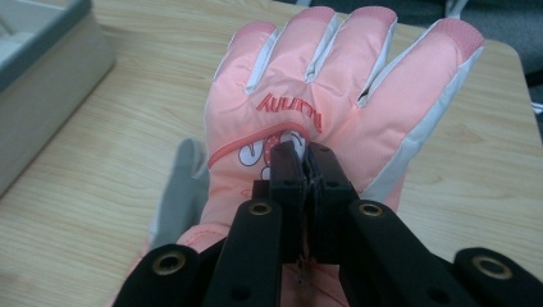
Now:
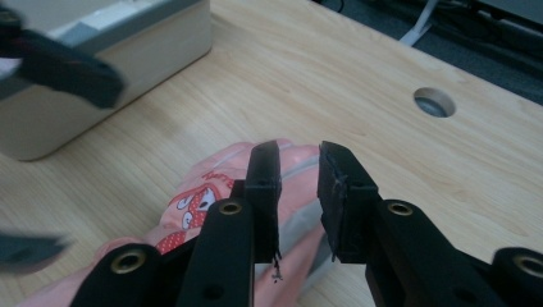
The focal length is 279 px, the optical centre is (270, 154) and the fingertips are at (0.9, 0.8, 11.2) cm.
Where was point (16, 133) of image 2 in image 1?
out of view
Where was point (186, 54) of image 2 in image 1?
[91, 73]
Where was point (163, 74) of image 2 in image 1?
[76, 100]
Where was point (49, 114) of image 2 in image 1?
out of view
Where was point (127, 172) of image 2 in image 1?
[76, 200]
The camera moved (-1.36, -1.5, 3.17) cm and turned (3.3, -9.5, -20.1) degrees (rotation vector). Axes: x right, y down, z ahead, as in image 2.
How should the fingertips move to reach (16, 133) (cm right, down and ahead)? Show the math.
Same point in image 1: out of view, so can't triangulate
Estimated depth: about 22.4 cm
Right of the camera: about -20.6 cm
Down from the camera: about -1.7 cm
Offset = (right, down, depth) - fingertips = (-20.6, -1.7, 22.4) - (0.9, 0.8, 11.2) = (-21.5, -2.5, 11.2) cm
Would the fingertips close on that exact spot? no
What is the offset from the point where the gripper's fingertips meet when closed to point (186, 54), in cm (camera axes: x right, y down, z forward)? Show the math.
Same point in image 1: (91, 73)
Lens distortion: small
With the camera's turn undone = (91, 73) rotated by (-3.3, 9.5, 20.1) degrees = (184, 52)
Shift in x = 184 - 186 = -2 px, too small to triangulate
Estimated depth: about 31.8 cm
Right of the camera = (x - centre x) * depth / focal length = (186 - 270) * 31.8 / 279 = -9.6 cm
Down from the camera = (y - centre y) * depth / focal length = (54 - 154) * 31.8 / 279 = -11.4 cm
Offset = (right, down, depth) - fingertips = (-9.6, -11.4, 31.8) - (0.9, 0.8, 11.2) = (-10.5, -12.2, 20.6) cm
Would the fingertips close on that exact spot? no
